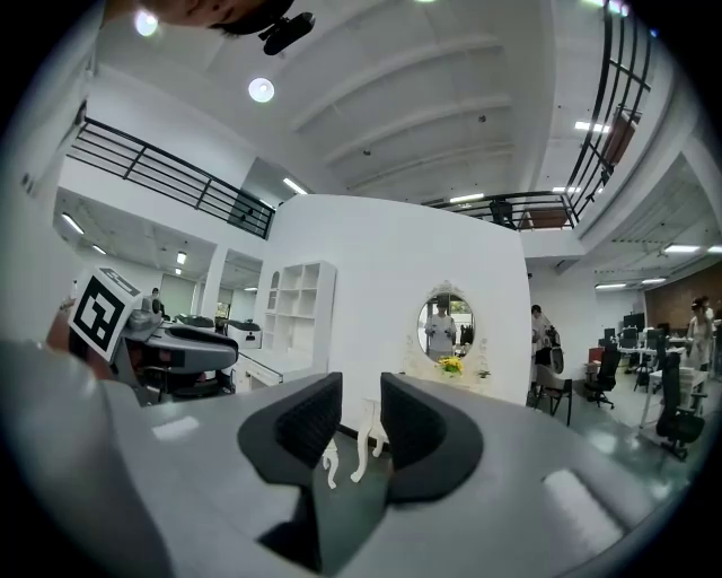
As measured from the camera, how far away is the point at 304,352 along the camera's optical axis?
2.045 m

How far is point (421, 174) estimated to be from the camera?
4662 mm

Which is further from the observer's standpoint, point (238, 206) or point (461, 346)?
point (238, 206)

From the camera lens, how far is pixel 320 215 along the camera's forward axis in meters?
2.523

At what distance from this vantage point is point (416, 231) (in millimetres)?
1580

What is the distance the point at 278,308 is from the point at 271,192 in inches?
164.61

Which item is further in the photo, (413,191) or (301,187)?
(413,191)

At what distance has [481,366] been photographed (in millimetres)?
1034

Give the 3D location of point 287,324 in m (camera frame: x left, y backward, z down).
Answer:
(0.976, -2.157, 0.480)

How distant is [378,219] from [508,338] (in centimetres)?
170.6

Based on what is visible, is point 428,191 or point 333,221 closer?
point 333,221

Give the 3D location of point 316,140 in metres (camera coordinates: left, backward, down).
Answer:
(1.313, -4.106, -4.493)

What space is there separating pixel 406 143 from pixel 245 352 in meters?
5.905

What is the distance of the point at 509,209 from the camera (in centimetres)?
243.9

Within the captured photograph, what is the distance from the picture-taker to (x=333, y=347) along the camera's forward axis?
185.0 cm

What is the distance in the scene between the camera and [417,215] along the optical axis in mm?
1619

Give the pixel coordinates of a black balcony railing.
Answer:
(169,175)

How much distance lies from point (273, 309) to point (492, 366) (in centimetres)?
242.2
